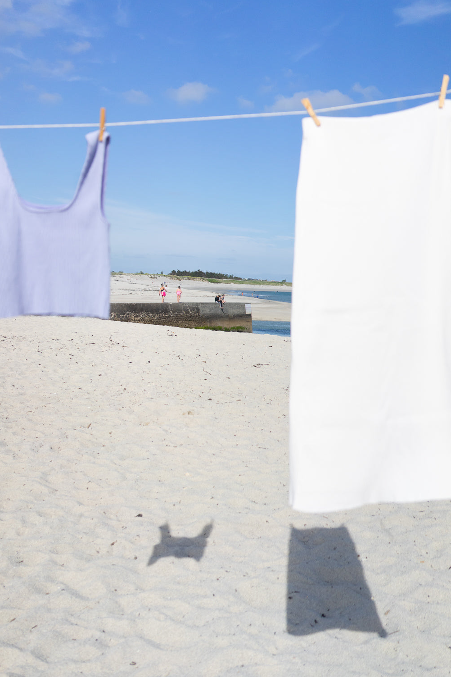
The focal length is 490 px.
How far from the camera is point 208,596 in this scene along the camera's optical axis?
10.2 ft

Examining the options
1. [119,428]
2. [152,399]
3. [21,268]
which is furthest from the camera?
[152,399]

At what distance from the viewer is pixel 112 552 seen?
3.55 m

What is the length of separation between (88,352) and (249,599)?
292 inches

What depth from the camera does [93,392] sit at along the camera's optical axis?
24.2 ft

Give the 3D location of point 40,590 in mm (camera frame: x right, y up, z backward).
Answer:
(-1164, -1585, -3077)

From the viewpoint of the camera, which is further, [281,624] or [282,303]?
[282,303]

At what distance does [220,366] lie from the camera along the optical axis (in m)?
9.56

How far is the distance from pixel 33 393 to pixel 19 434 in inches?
63.0

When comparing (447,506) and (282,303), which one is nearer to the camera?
(447,506)

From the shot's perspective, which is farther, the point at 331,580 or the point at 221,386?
the point at 221,386

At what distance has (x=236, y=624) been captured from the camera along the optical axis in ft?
9.39

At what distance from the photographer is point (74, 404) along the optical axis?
22.2 ft

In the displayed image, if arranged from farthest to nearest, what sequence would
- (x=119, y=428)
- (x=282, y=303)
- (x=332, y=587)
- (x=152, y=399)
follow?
1. (x=282, y=303)
2. (x=152, y=399)
3. (x=119, y=428)
4. (x=332, y=587)

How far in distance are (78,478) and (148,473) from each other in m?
0.67

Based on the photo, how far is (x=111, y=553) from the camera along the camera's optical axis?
3.53 metres

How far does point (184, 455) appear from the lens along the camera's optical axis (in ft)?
17.5

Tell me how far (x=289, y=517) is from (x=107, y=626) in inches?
70.6

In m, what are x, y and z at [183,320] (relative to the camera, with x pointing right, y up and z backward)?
(-1.71, 0.74, -20.05)

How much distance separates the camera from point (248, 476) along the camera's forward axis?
15.9 feet

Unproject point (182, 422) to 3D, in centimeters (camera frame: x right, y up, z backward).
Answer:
(-56, -109, -634)

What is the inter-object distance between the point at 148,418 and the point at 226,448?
4.47 ft

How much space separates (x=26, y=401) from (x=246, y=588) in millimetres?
4586
